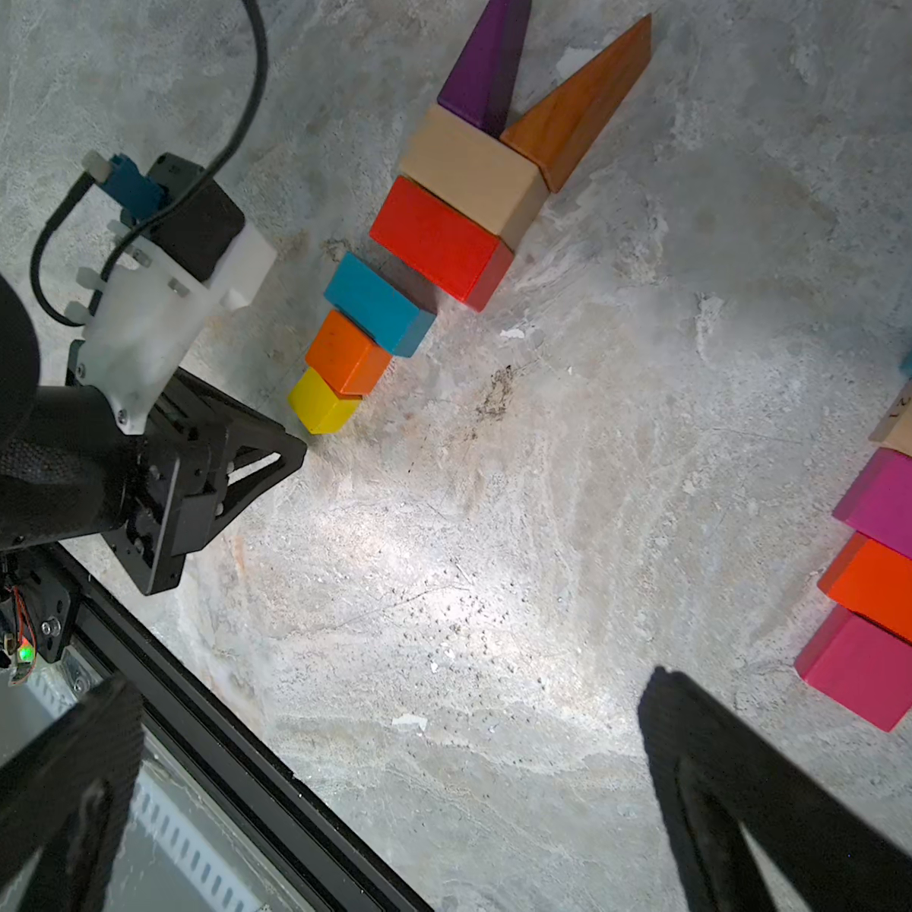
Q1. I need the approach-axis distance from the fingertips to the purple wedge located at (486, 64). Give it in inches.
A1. 8.2 in forward.

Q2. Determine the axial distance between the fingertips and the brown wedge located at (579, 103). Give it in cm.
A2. 18.5 cm.

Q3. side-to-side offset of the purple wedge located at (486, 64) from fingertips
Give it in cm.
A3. 4.3 cm right or so.

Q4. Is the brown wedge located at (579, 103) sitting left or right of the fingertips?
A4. Should be right.

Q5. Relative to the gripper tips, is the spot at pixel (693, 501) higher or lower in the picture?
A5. In the picture, the spot at pixel (693, 501) appears higher than the gripper tips.

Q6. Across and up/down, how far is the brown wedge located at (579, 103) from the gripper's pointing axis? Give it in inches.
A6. It's 3.1 in right and 4.4 in up.

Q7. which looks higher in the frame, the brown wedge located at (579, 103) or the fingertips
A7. The brown wedge located at (579, 103) is higher in the frame.

